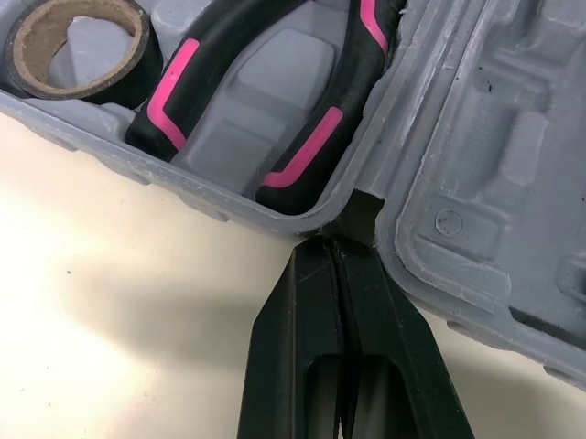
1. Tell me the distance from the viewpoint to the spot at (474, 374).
around 89 millimeters
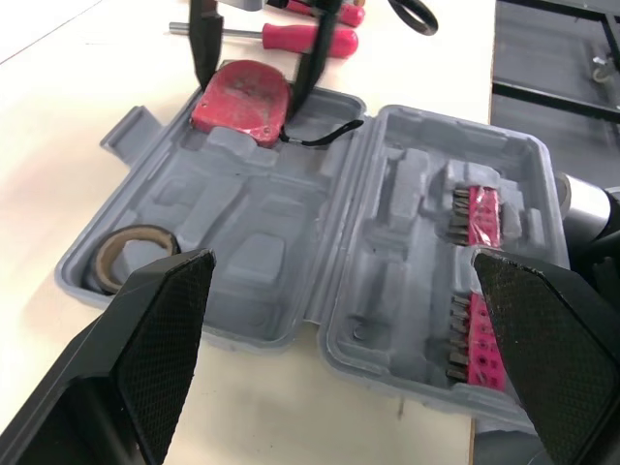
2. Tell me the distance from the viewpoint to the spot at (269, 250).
around 207 millimeters
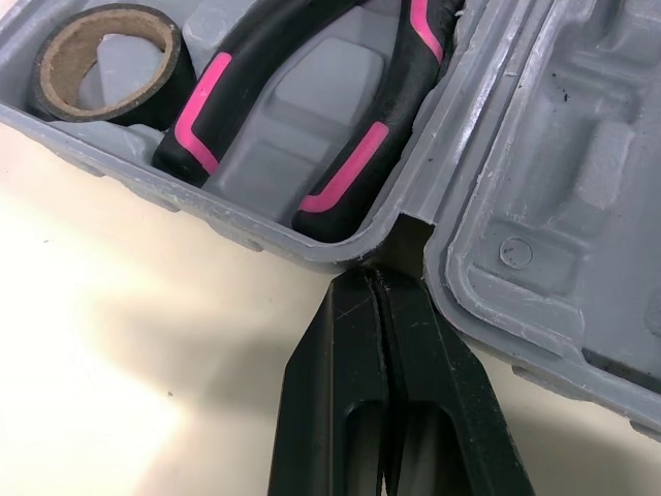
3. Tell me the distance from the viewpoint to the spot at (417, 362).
around 61 millimeters
